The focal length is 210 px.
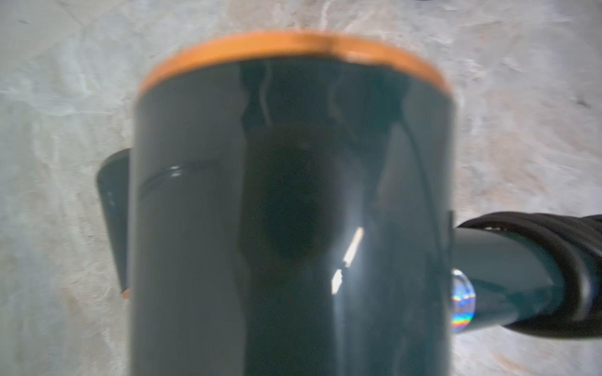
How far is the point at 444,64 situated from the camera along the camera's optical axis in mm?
235

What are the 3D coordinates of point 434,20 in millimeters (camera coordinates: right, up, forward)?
(164, 191, 244)

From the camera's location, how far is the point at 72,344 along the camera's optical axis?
0.218 meters

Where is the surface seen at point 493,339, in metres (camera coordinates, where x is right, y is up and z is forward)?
(0.183, -0.121, 0.191)

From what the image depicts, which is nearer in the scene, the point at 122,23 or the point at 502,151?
the point at 502,151

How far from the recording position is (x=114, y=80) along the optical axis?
0.264 metres

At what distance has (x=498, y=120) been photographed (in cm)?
22.1

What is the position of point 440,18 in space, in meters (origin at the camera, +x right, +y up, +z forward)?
(0.172, 0.193, 0.244)

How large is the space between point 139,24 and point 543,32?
18.87 inches

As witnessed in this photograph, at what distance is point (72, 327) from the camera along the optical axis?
221 mm

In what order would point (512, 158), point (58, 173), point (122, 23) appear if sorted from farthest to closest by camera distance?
point (122, 23) > point (58, 173) > point (512, 158)

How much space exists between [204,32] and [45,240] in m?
0.295

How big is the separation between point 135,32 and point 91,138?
141 mm

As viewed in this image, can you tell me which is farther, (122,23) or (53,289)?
(122,23)

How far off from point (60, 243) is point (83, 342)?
104 mm

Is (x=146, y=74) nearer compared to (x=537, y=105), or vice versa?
(x=537, y=105)

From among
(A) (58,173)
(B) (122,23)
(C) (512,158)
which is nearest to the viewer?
(C) (512,158)

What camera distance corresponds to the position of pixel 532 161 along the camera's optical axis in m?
0.212

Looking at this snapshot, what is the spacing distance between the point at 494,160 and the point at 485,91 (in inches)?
2.85

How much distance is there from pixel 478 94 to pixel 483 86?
11 mm

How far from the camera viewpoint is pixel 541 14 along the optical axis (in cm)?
23.5

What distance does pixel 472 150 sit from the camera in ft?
0.715

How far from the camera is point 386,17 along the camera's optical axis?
0.249 meters
